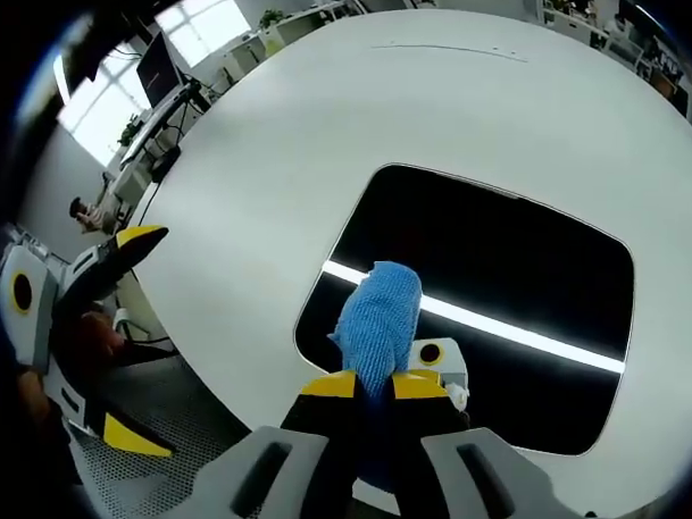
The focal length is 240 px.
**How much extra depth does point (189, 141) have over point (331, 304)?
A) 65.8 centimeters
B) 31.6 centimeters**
B)

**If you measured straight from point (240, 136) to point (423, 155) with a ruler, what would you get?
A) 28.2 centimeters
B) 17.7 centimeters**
A)

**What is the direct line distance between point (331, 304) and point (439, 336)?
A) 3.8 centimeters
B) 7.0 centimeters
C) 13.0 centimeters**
B)

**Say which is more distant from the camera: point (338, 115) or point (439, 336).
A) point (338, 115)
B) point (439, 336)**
A)

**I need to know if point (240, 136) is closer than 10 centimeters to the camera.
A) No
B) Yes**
A)

